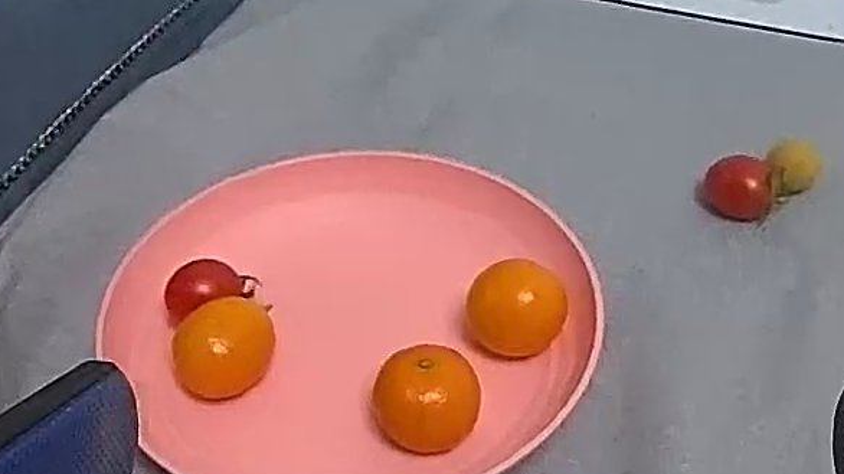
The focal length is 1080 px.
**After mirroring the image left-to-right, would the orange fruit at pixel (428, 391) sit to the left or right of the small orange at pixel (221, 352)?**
Left.

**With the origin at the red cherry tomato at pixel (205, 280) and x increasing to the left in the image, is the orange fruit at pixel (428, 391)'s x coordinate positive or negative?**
Negative.

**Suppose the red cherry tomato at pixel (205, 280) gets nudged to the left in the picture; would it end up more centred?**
No.

